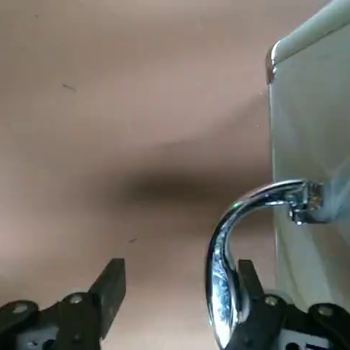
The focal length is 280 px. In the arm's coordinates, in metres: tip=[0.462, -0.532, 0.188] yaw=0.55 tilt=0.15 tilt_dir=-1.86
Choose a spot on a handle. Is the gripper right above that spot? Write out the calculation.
Handle: pixel (220, 271)
Spot straight below the gripper: (209, 186)
Gap right in the image ≈ 0.022 m
Gap up in the image ≈ 0.013 m (measured parallel to the ground, though from here the point appears below the landing spot)
Image right, in the arm's axes = (cos(yaw), sin(yaw)) = (cos(0.55), sin(0.55)) = (0.853, 0.523)
Image up, in the arm's axes = (-sin(yaw), cos(yaw)) = (-0.523, 0.853)
Move = gap right × image right + gap up × image up = 0.022 × (0.853, 0.523) + 0.013 × (-0.523, 0.853) = (0.012, 0.023) m
Goal = tip + move = (0.462, -0.532) + (0.012, 0.023) = (0.474, -0.509) m
Distance to move = √(0.012² + 0.023²) = 0.026 m
Lined up (within 0.02 m)? 0.026 ≥ 0.02, so no
